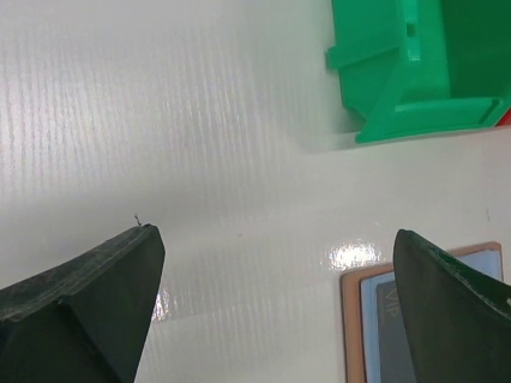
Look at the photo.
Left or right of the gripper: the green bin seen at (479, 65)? Right.
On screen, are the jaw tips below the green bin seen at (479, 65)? Yes.
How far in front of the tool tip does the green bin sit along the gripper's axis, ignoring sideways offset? 19.6 centimeters.
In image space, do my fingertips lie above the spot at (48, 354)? Yes.
